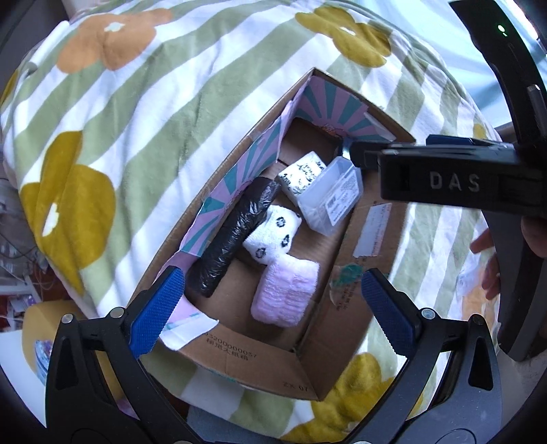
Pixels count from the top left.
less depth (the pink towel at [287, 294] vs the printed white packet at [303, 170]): The pink towel.
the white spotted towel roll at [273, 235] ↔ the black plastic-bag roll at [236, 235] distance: 39 mm.
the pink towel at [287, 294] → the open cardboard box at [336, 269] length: 72 mm.
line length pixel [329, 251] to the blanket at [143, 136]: 297 mm.
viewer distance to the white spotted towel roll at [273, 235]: 216 mm.
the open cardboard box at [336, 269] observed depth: 229 mm.
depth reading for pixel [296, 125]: 292 mm.
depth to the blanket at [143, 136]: 239 mm.
